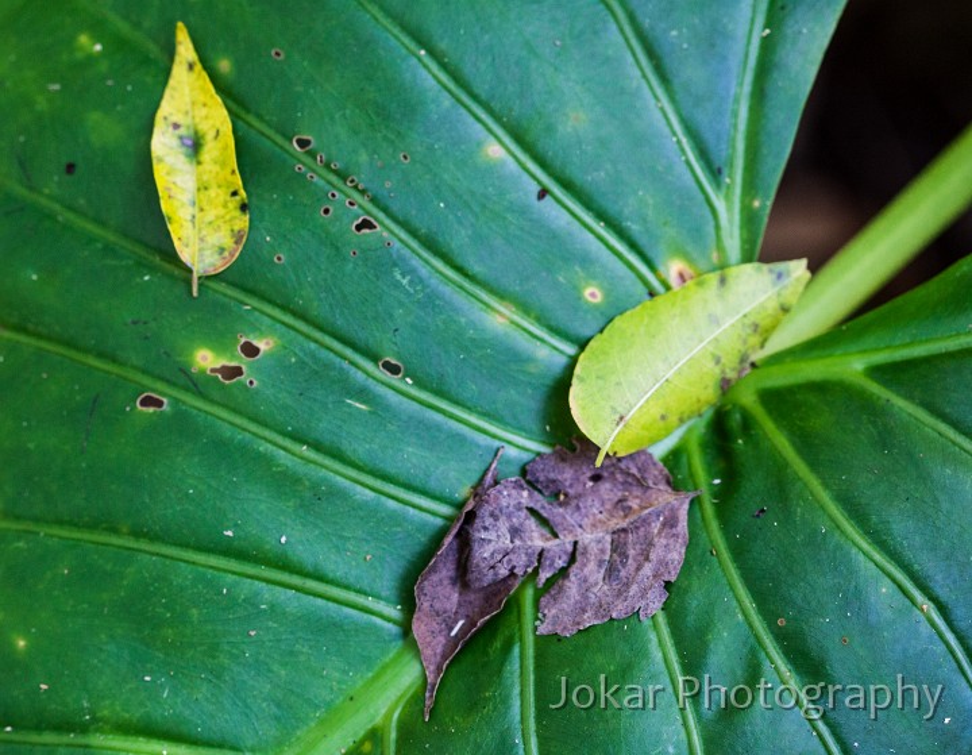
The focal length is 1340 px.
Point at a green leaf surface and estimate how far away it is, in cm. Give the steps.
Position in the image: (678, 353)
Edge pixels: (578, 426), (802, 261)
Apparent size = √((802 − 578)² + (426 − 261)²) = 278 px
True size ≈ 8.2 cm
Depth = focal length × true size / apparent size = 1340 × 8.2 / 278 = 39.5 cm
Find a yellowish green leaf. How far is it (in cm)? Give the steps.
Position in the image: (197, 168)
Edge pixels: (178, 24), (197, 295)
Apparent size = √((197 − 178)² + (295 − 24)²) = 272 px
True size ≈ 7.7 cm
Depth = focal length × true size / apparent size = 1340 × 7.7 / 272 = 37.9 cm
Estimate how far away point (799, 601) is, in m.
0.385
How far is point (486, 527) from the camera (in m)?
0.389
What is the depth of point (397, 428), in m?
0.395
